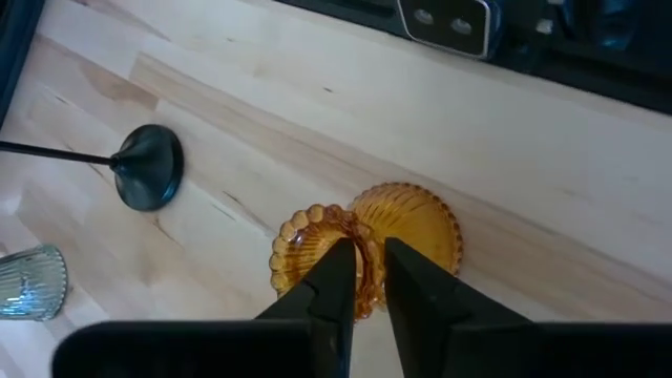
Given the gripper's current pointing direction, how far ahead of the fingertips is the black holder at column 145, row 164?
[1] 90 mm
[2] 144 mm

[2] 144 mm

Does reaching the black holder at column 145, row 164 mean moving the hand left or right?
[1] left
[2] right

[1] left

